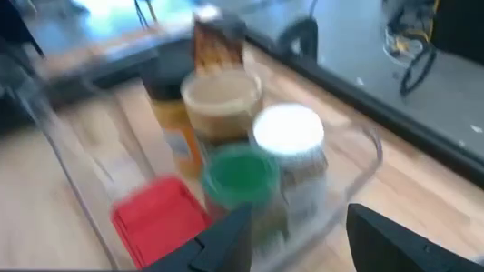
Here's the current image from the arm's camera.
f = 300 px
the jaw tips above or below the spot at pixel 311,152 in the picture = below
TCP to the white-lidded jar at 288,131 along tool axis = 85 millimeters
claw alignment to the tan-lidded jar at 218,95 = 54 millimeters to the left; 27 millimeters up
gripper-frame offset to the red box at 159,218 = 82 millimeters to the left; 37 millimeters down; 56 millimeters forward
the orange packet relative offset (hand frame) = 66 millimeters to the left; 63 millimeters up; 181 millimeters forward
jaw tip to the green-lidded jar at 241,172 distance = 66 millimeters
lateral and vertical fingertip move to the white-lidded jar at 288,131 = 5 millimeters to the left; 9 millimeters up
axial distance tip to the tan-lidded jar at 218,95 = 115 millimeters
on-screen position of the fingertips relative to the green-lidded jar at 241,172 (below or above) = below
